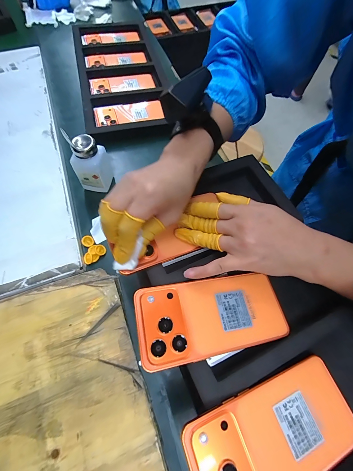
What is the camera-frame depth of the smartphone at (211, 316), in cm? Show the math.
Edge pixels: (138, 337), (278, 300)
True size parallel to the image plane ≈ 15.4 cm
Apparent size = sqrt((278 - 138)^2 + (337 - 300)^2) = 145 px
Focal length ≈ 220 px
Depth = focal length * true size / apparent size = 220 * 15.4 / 145 = 23.4 cm
